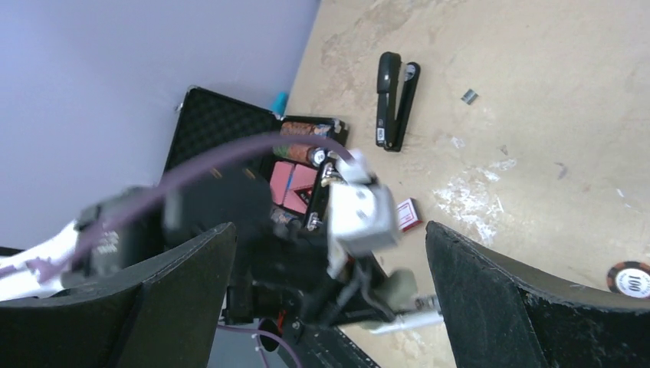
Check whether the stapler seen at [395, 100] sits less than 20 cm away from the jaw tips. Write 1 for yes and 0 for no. 0
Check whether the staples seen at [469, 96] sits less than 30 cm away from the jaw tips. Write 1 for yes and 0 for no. 0
